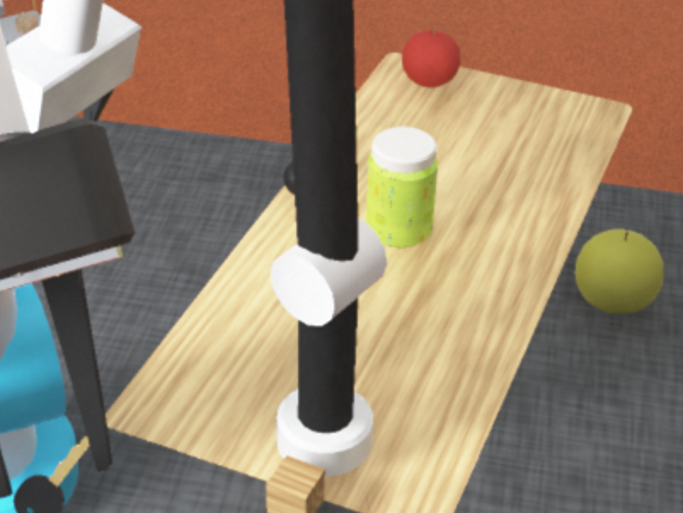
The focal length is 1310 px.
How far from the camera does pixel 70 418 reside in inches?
42.91

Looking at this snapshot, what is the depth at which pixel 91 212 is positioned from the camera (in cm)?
62.2

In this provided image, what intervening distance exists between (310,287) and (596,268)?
349mm

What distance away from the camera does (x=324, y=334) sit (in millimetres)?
972

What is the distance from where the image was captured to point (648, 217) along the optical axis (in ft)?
4.379

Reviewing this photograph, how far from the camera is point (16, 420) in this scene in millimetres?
942

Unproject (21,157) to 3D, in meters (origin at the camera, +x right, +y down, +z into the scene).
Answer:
(-0.153, -0.047, 0.622)

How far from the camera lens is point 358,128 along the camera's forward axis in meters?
1.450

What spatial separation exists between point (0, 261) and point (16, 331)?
31.2cm

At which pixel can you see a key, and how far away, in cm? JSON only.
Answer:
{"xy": [46, 491], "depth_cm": 65.3}

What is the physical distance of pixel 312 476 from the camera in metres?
1.003

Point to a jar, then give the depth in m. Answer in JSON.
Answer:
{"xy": [402, 186], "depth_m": 1.230}

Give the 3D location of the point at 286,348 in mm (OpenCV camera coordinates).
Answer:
(-48, 82, 1164)

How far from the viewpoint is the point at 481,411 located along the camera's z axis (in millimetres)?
1109

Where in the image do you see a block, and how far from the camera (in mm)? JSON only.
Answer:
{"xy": [295, 491], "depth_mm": 990}
